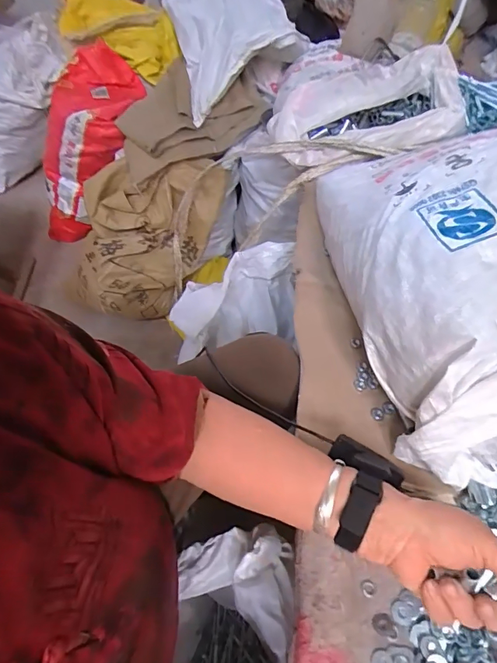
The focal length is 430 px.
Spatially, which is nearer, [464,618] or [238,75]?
[464,618]

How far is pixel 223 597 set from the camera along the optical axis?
0.710 meters

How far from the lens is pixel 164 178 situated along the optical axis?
3.341ft

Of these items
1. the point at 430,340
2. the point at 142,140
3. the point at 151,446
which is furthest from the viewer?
the point at 142,140

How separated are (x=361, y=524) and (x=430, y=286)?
0.218 meters

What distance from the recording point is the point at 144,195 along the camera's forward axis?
1.017 meters

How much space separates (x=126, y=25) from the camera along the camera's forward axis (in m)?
1.096

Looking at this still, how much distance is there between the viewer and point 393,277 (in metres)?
0.428

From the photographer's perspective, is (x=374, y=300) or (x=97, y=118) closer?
(x=374, y=300)

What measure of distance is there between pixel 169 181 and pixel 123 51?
0.356 m

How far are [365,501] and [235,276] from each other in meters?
0.602

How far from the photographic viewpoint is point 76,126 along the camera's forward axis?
101.8cm

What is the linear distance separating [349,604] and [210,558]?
210 millimetres

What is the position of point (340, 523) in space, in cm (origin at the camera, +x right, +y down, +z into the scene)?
(7.6, 15.9, 35.2)

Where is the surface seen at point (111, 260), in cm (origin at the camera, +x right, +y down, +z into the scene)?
(-34.4, -18.0, 107.5)

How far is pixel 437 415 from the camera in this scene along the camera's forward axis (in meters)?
0.410

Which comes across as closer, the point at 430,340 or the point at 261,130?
the point at 430,340

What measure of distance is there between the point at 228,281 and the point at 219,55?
1.896ft

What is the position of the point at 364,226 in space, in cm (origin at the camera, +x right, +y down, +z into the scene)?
(13.7, -12.4, 50.4)

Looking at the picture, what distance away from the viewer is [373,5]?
932 mm

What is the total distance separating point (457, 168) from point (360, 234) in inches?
4.75

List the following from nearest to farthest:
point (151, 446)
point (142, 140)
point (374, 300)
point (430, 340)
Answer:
point (151, 446), point (430, 340), point (374, 300), point (142, 140)

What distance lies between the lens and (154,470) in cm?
34.3
